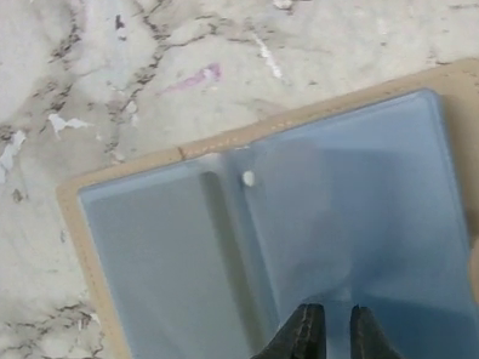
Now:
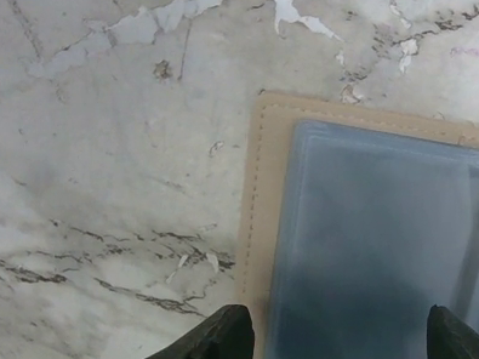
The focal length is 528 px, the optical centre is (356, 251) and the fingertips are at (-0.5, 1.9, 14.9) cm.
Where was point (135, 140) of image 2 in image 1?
[23, 249]
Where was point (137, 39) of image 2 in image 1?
out of view
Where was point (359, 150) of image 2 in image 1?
[117, 195]
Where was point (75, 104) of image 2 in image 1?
out of view
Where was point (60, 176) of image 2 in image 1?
out of view
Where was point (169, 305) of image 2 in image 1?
out of view
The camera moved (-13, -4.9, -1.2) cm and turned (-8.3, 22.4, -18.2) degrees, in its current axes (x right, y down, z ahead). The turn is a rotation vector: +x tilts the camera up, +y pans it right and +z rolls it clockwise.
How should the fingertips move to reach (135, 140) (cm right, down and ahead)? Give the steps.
Match in image 1: (23, 249)
Lens distortion: small
With the camera's turn undone = (23, 249) rotated by (8.3, -22.4, 18.2) degrees = (-360, -48)
Parallax in x = -360 - 135 = -495 px
Pixels from centre = -360 - 356 = -716 px
Depth = (focal length * move right - pixels from centre * move ahead) / parallax = (528 * (-13) - (-716) * (-1.2)) / (-495) = (-6864 - 859.2) / (-495) = -7723.2 / (-495) = 15.6 cm
Right of the camera = (x - centre x) * depth / focal length = (135 - 356) * 15.6 / 528 = -6.5 cm
Down from the camera = (y - centre y) * depth / focal length = (140 - 251) * 15.6 / 528 = -3.3 cm
From the fingertips = (right, down, depth) - fingertips = (-6.5, -3.3, 15.6) - (-0.5, 1.9, 14.9) = (-6.0, -5.2, 0.7) cm
Between the fingers? no
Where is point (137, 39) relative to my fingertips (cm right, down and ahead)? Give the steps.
Match in image 1: out of view, so can't triangulate
Estimated depth: about 14.5 cm
Right of the camera = (x - centre x) * depth / focal length = (137 - 356) * 14.5 / 528 = -6.0 cm
Down from the camera = (y - centre y) * depth / focal length = (39 - 251) * 14.5 / 528 = -5.8 cm
From the fingertips = (right, down, depth) - fingertips = (-6.0, -5.8, 14.5) - (-0.5, 1.9, 14.9) = (-5.5, -7.7, -0.4) cm
Between the fingers? no
